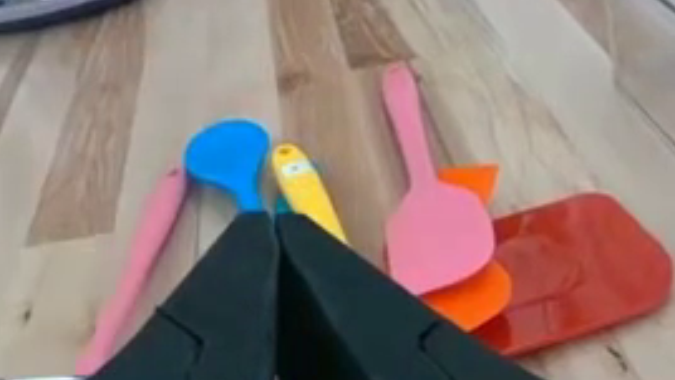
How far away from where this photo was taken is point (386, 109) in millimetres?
442

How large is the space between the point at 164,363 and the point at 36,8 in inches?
23.77

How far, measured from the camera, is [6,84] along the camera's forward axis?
0.544 m

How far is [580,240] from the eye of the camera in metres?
0.333

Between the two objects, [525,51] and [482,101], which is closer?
[482,101]

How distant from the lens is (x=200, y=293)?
0.257ft

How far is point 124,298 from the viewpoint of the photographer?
13.35 inches

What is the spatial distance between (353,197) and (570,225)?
3.71 inches

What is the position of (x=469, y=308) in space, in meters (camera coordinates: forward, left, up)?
(0.289, -0.042, -0.039)

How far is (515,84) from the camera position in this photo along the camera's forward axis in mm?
445

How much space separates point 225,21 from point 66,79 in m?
0.120

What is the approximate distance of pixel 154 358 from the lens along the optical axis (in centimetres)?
6.5

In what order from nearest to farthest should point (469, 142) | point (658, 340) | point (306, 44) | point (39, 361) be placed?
point (658, 340) → point (39, 361) → point (469, 142) → point (306, 44)

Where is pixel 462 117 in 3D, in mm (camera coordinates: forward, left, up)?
(428, -61, 38)

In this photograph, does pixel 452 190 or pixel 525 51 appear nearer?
pixel 452 190

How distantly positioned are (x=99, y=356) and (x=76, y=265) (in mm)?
73

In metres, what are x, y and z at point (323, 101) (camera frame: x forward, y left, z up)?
(0.460, 0.009, 0.050)

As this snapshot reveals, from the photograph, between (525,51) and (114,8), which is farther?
(114,8)

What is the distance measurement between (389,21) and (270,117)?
4.81 inches

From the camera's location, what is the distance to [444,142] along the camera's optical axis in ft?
1.351

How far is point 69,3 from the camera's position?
60.6 cm

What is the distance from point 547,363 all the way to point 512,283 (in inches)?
1.31

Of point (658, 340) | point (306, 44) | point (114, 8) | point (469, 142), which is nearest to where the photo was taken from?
point (658, 340)
